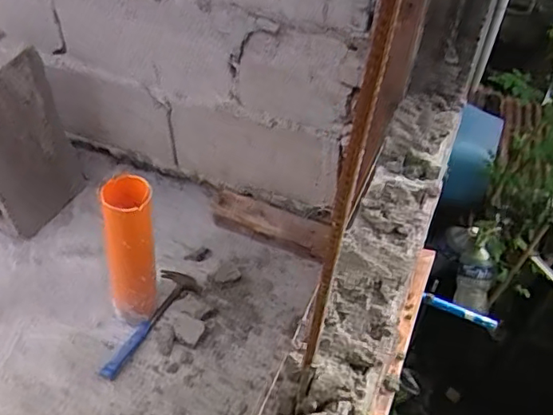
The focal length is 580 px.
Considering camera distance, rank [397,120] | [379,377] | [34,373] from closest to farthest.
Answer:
[379,377]
[397,120]
[34,373]

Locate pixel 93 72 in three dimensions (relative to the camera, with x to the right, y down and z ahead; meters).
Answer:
(-0.411, -0.304, 1.305)

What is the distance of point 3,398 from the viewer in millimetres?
1025

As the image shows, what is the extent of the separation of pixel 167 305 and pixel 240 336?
164 millimetres

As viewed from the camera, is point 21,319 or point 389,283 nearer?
point 389,283

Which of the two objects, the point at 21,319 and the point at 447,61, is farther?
the point at 21,319

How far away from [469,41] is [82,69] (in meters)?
0.846

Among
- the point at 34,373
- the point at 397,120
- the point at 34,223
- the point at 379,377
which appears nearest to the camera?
the point at 379,377

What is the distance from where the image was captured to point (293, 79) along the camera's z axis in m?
1.092

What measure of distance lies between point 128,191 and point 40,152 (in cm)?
33.5

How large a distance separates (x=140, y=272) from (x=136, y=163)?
47.7 cm

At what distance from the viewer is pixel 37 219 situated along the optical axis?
1235mm

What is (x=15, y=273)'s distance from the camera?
4.039ft

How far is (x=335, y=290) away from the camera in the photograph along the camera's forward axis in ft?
2.196

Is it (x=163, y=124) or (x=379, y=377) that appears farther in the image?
(x=163, y=124)

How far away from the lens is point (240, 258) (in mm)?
1282

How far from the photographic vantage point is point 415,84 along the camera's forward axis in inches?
39.74

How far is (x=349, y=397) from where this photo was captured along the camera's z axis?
580 mm

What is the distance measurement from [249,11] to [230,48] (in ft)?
0.294

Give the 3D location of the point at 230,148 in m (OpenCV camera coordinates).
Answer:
(-0.102, -0.131, 1.281)

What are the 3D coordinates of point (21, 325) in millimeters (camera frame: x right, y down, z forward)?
(-503, 232, 1143)

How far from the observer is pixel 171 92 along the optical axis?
4.066ft

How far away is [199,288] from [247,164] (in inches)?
11.58
